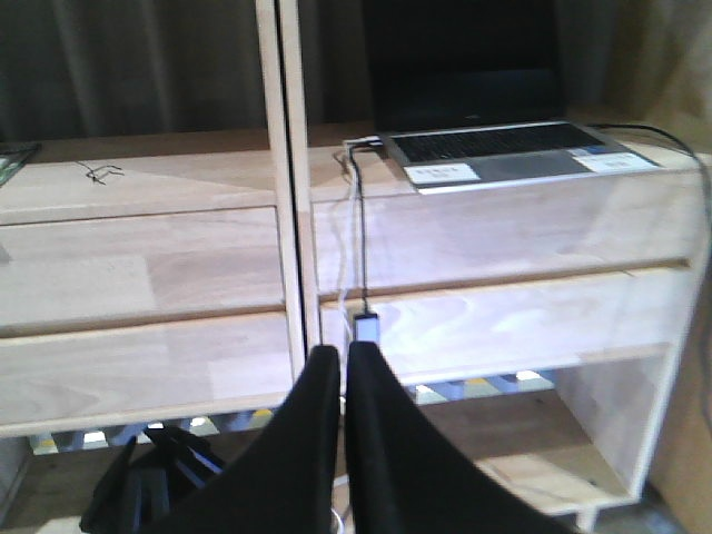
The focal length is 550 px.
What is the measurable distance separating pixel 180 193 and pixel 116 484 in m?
0.553

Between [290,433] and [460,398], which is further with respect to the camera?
[460,398]

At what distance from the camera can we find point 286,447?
0.255 feet

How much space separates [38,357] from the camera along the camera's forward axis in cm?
72.1

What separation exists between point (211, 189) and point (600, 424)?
3.048 feet

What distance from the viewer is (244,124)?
3.218 feet

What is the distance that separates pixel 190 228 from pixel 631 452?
0.905 metres

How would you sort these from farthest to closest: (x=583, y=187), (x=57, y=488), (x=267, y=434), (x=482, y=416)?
(x=482, y=416), (x=57, y=488), (x=583, y=187), (x=267, y=434)

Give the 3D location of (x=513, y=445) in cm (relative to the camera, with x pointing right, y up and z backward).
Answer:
(35.7, -42.5, -116.4)

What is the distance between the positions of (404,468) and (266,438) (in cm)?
2.2

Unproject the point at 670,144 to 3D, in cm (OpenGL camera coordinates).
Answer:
(45.9, 14.0, -78.0)

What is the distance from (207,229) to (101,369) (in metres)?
0.251

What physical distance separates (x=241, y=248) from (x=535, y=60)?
1.804 feet

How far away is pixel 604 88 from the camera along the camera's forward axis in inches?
39.25

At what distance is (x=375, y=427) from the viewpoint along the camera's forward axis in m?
0.083

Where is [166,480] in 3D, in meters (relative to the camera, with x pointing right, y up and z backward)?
(-0.291, -0.390, -0.914)

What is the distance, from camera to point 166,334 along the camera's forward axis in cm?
73.1

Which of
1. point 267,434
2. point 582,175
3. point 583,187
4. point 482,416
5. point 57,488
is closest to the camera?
point 267,434

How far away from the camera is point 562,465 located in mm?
1113

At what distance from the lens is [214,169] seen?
0.747 m

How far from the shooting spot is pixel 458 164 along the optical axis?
0.706 m

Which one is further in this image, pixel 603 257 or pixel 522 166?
pixel 603 257

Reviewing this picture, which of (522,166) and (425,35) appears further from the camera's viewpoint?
(425,35)
